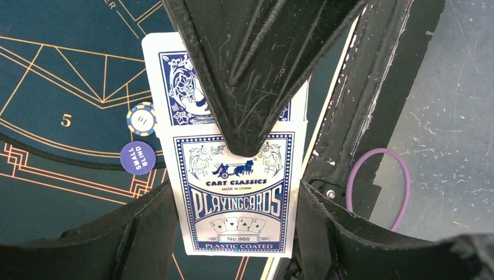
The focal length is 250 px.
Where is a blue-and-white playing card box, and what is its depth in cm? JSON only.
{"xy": [236, 224], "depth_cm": 13.5}
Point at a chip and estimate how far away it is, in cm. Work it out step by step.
Location: (141, 119)
Edge pixels: (138, 104), (145, 136)
Apparent size = √((145 − 138)² + (136 − 104)²) = 33 px
Real size ≈ 4.2 cm
Depth = focal length × real size / apparent size = 250 × 4.2 / 33 = 31.8 cm
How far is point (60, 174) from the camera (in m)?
0.341
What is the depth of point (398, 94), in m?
0.370
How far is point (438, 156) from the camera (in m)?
0.395
